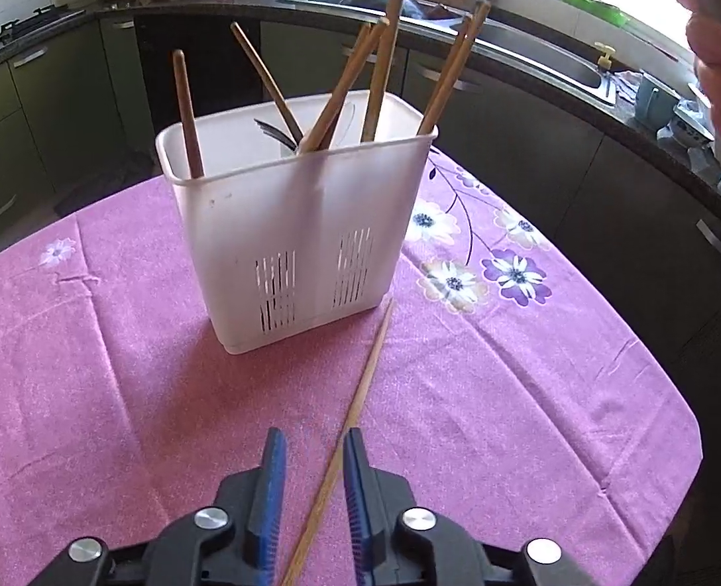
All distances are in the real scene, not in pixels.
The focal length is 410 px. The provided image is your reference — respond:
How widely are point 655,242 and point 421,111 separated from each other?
54.0 cm

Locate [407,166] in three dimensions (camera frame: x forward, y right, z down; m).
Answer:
(0.218, 0.027, -0.070)

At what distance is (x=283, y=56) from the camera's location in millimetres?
877

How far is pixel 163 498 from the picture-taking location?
21.1 cm

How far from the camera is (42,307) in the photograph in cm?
28.8

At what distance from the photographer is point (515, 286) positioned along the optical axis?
0.369 meters

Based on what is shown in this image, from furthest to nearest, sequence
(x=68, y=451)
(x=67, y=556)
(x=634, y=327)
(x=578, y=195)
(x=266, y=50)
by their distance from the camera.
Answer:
(x=266, y=50)
(x=634, y=327)
(x=578, y=195)
(x=68, y=451)
(x=67, y=556)

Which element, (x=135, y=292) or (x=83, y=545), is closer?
(x=83, y=545)

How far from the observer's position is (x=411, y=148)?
208mm

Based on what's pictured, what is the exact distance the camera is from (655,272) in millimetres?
671

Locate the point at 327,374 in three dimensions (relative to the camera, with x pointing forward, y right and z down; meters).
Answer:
(0.286, -0.023, 0.058)

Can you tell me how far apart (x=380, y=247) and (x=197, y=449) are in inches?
7.08

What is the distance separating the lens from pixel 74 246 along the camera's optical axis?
338mm

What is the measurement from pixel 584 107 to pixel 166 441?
763 millimetres

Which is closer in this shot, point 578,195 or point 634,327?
point 578,195

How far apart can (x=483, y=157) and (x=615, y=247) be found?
32.5cm

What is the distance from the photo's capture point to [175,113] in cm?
125.8

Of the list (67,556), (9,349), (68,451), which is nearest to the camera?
(67,556)

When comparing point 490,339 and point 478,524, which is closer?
point 478,524

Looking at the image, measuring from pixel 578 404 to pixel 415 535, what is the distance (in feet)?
0.944

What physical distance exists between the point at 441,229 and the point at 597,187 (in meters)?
0.474

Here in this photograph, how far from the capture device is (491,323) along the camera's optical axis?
0.335 meters

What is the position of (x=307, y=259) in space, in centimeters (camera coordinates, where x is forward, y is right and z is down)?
(23.9, -3.1, -2.0)
